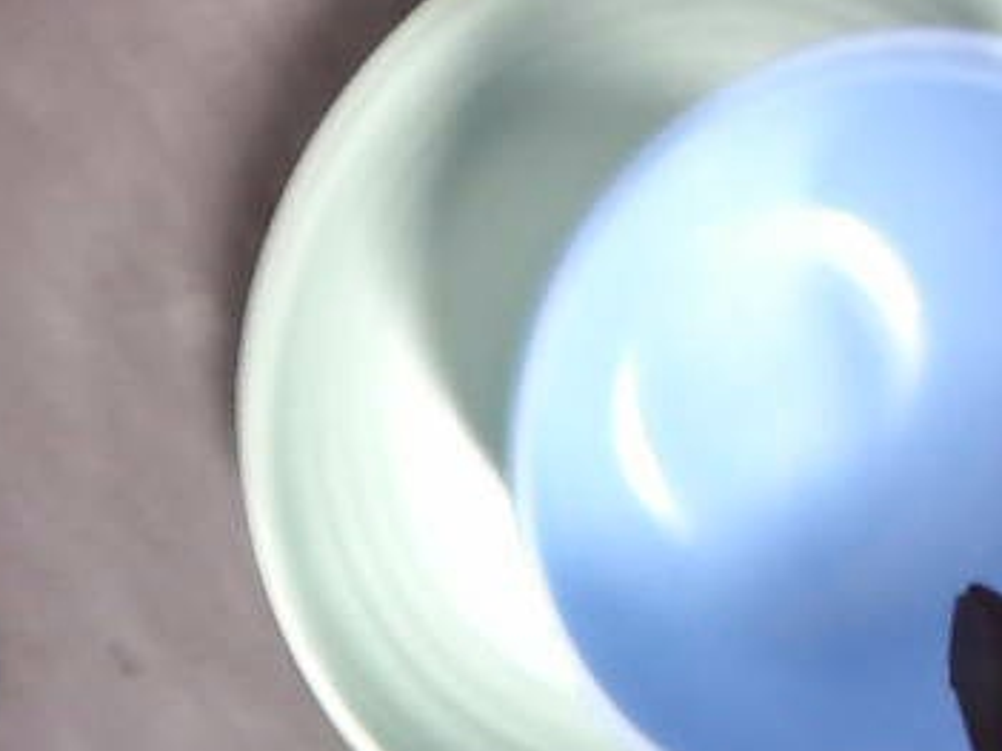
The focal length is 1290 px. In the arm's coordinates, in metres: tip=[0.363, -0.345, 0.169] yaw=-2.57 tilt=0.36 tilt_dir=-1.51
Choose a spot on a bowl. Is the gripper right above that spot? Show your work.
Bowl: pixel (872, 406)
Going straight down, the gripper lands at: (364, 438)
Offset right in the picture ≈ 0.108 m
Offset up in the picture ≈ 0.003 m
Picture right, in the arm's axes = (cos(yaw), sin(yaw)) = (cos(-2.57), sin(-2.57)) = (-0.841, -0.541)
Picture up, in the arm's axes = (-sin(yaw), cos(yaw)) = (0.541, -0.841)
Move = offset right × picture right + offset up × picture up = 0.108 × (-0.841, -0.541) + 0.003 × (0.541, -0.841) = (-0.089, -0.061) m
Target = tip + move = (0.363, -0.345) + (-0.089, -0.061) = (0.274, -0.406) m
Distance to move = √((-0.089)² + (-0.061)²) = 0.108 m
Lined up (within 0.02 m)? 0.108 ≥ 0.02, so no
